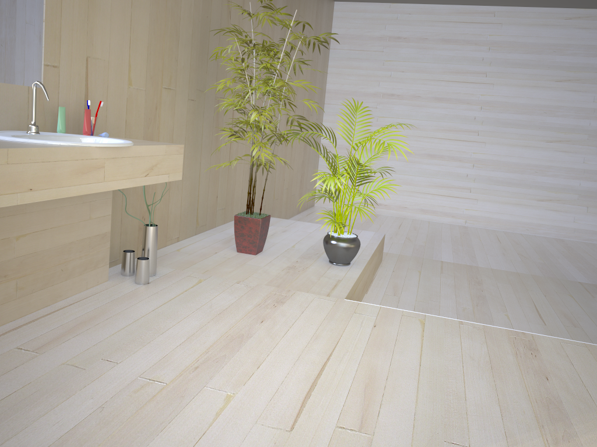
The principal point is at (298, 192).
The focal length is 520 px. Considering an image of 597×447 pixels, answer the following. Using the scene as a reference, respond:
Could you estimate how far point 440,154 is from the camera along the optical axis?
731cm

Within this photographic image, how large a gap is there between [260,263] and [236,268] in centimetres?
20

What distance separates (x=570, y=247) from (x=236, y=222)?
4770mm

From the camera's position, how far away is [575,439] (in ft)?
5.47

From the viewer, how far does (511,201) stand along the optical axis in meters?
7.12

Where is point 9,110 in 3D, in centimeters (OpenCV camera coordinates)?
(-122, -35, 218)

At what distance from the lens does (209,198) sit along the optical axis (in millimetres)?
4204

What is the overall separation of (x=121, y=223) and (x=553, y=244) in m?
5.50

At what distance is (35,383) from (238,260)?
180cm

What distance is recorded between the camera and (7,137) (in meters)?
1.82

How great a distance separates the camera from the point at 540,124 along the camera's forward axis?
693cm

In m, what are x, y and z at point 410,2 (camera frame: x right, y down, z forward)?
(1.55, -2.64, 7.13)

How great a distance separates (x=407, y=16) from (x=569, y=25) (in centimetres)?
208

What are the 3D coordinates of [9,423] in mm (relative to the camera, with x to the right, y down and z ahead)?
(-828, 663, 1480)

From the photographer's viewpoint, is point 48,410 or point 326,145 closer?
point 48,410

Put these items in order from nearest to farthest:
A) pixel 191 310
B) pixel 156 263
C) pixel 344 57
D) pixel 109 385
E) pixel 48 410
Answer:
1. pixel 48 410
2. pixel 109 385
3. pixel 191 310
4. pixel 156 263
5. pixel 344 57

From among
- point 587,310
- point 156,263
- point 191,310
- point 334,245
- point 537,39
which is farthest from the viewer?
point 537,39

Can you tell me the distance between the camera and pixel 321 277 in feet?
10.5

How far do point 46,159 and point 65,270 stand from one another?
93 cm

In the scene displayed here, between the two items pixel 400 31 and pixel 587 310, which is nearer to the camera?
pixel 587 310

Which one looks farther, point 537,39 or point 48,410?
point 537,39

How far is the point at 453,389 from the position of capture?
193 centimetres

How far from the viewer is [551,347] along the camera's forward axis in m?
2.42
